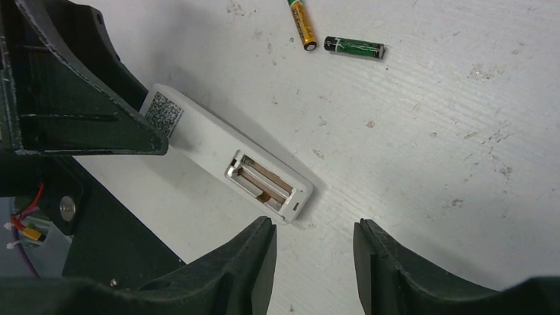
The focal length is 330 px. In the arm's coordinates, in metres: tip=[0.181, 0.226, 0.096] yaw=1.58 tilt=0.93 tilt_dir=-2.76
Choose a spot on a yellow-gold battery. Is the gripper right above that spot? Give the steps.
Yellow-gold battery: pixel (302, 19)
Spot straight below the gripper: (374, 205)
Error right in the picture ≈ -0.052 m
Error up in the picture ≈ 0.136 m
Picture right, in the arm's axes = (cos(yaw), sin(yaw)) = (cos(1.58), sin(1.58)) = (-0.009, 1.000)
Picture up, in the arm's axes = (-sin(yaw), cos(yaw)) = (-1.000, -0.009)
Move = error right · picture right + error up · picture up = -0.052 · (-0.009, 1.000) + 0.136 · (-1.000, -0.009) = (-0.136, -0.053) m
New position = tip + move = (0.181, 0.226) + (-0.136, -0.053) = (0.045, 0.173) m
Distance to move = √((-0.136)² + (-0.053)²) = 0.146 m
Lined up (within 0.02 m)? 0.146 ≥ 0.02, so no
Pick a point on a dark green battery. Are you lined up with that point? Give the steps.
Dark green battery: pixel (355, 47)
Spot straight below the gripper: (374, 205)
Error right in the picture ≈ -0.011 m
Error up in the picture ≈ 0.110 m
Picture right, in the arm's axes = (cos(yaw), sin(yaw)) = (cos(1.58), sin(1.58)) = (-0.009, 1.000)
Picture up, in the arm's axes = (-sin(yaw), cos(yaw)) = (-1.000, -0.009)
Move = error right · picture right + error up · picture up = -0.011 · (-0.009, 1.000) + 0.110 · (-1.000, -0.009) = (-0.110, -0.012) m
New position = tip + move = (0.181, 0.226) + (-0.110, -0.012) = (0.071, 0.214) m
Distance to move = √((-0.110)² + (-0.012)²) = 0.111 m
Lined up (within 0.02 m)? 0.111 ≥ 0.02, so no
